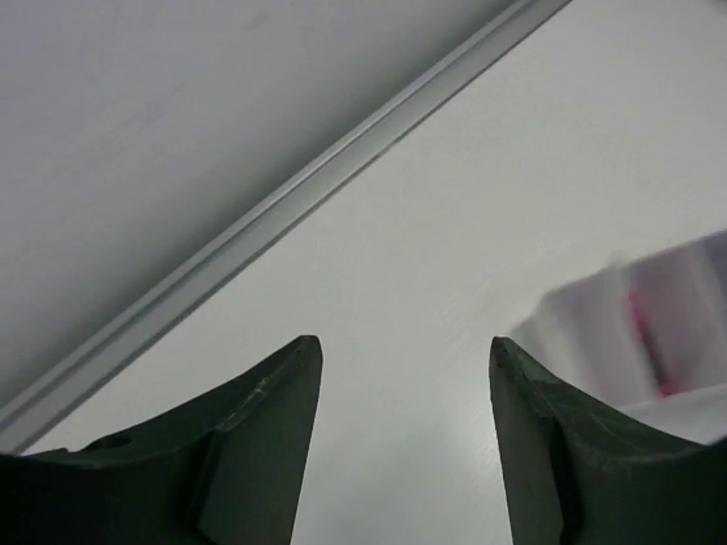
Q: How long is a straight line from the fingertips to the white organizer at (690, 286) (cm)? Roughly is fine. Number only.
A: 27
